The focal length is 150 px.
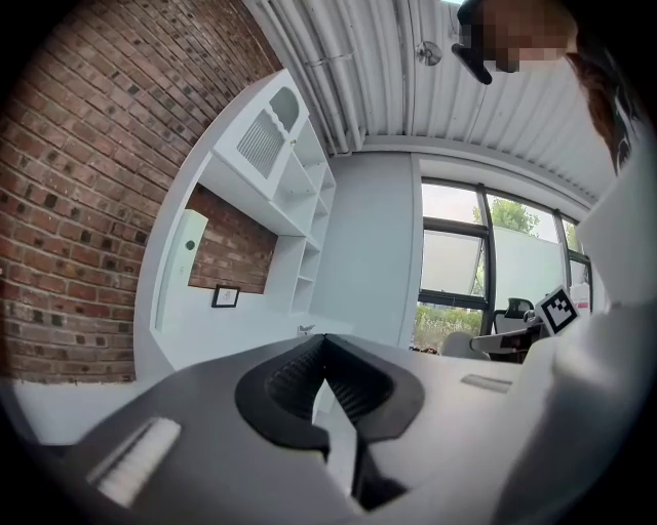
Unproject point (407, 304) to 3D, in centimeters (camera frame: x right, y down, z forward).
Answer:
(72.1, 38.6, 124.5)

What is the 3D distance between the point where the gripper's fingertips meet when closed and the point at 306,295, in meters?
1.108

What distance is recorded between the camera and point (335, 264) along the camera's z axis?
152.3 cm

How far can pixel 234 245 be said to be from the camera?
819 millimetres

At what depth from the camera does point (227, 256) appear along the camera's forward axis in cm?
78.2

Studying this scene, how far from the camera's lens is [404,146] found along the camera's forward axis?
151.4cm

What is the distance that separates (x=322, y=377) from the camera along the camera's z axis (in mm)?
101

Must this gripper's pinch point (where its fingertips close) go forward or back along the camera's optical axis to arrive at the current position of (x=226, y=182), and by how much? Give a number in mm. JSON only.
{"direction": "forward", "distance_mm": 387}

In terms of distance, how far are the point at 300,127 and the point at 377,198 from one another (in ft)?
3.752

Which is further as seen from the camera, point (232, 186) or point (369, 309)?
point (369, 309)

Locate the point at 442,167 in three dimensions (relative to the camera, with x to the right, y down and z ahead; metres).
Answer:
(1.518, -1.203, 1.531)

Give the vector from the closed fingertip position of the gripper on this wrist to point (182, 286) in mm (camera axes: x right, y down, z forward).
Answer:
(-381, 15, 206)

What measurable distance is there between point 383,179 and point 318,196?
1.019 meters

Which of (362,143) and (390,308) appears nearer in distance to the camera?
(390,308)

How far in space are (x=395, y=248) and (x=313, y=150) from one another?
43.49 inches

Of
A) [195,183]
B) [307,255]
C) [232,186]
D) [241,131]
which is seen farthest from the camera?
[307,255]

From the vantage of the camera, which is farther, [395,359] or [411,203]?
[411,203]

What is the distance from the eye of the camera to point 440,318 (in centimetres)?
144.1

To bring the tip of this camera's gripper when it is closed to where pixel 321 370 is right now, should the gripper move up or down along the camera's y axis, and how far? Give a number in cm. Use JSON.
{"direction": "down", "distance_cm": 2.8}

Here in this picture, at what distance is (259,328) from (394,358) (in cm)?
83.3

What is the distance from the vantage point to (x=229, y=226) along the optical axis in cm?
76.4

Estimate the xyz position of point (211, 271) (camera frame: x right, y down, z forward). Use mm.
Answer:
(-589, 56, 699)

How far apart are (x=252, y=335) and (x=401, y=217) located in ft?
5.255

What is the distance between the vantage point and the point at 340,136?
4.627 ft

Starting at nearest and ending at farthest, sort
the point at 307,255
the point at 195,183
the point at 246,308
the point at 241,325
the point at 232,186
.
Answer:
the point at 195,183 < the point at 232,186 < the point at 241,325 < the point at 246,308 < the point at 307,255

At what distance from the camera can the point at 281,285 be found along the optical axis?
95.6 centimetres

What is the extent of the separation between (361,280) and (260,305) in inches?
35.44
